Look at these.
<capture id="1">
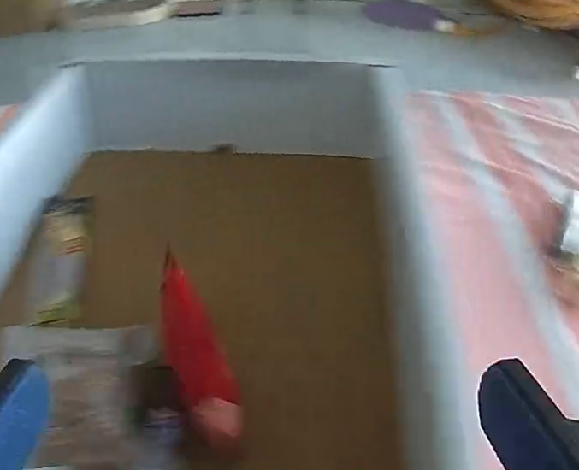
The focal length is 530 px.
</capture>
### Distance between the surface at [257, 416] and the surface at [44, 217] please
The estimated distance from the surface at [44, 217] to the surface at [257, 416] is 23.5 cm.

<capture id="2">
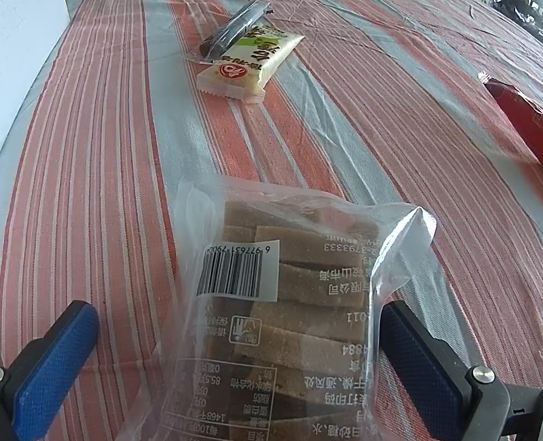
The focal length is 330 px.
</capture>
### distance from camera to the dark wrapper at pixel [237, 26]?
Looking through the camera, the dark wrapper at pixel [237, 26] is about 20.8 cm away.

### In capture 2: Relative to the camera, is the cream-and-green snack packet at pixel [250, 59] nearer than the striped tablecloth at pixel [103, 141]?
no

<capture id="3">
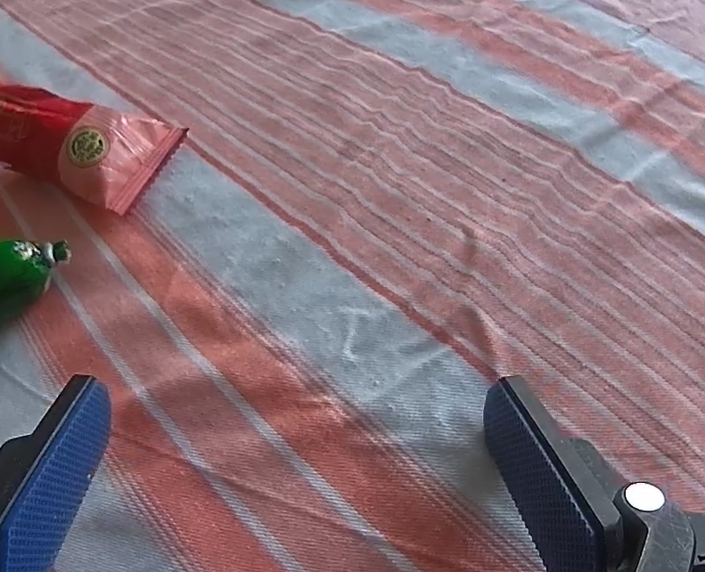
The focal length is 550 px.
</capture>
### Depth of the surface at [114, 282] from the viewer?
The distance between the lens and the surface at [114, 282] is 14.5 cm.

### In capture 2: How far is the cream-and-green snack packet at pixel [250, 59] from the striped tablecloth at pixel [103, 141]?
A straight line from the cream-and-green snack packet at pixel [250, 59] to the striped tablecloth at pixel [103, 141] would be 9.7 cm long.

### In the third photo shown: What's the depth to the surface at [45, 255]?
Looking through the camera, the surface at [45, 255] is about 13.5 cm away.

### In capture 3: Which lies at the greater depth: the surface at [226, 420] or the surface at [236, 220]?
As for the surface at [226, 420] and the surface at [236, 220], the farther away is the surface at [236, 220].

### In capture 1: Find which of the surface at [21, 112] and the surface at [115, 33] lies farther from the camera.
Between the surface at [21, 112] and the surface at [115, 33], the more distant from the lens is the surface at [115, 33].

